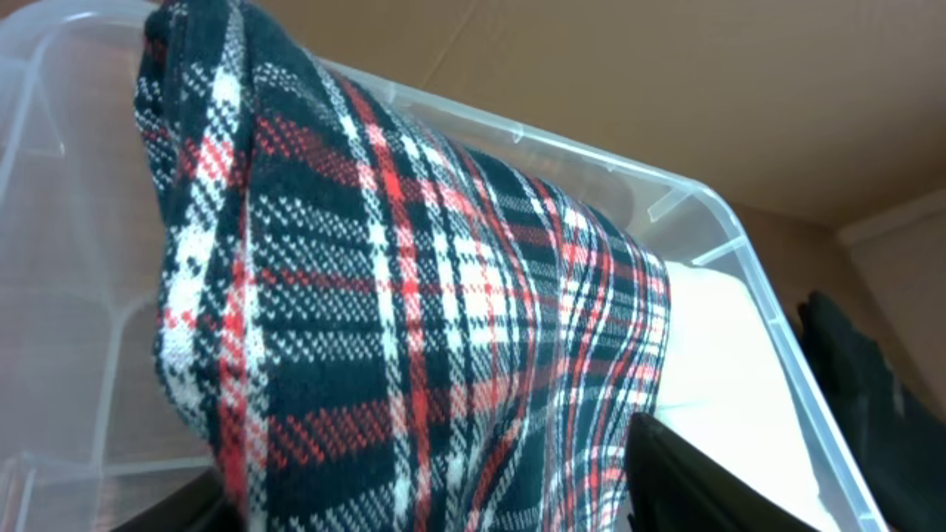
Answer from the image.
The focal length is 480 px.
Q: To get the container near (99, 451) over to the plaid shirt near (408, 345), would it have to move closer to the camera or farther from the camera?
A: Closer.
Q: Toward the plaid shirt near (408, 345), does the container near (99, 451) need to move up or down in the image?
A: Up.
Q: In this wrist-camera shot, is the container near (99, 451) to the right or the left of the plaid shirt near (408, 345)?
A: Left.
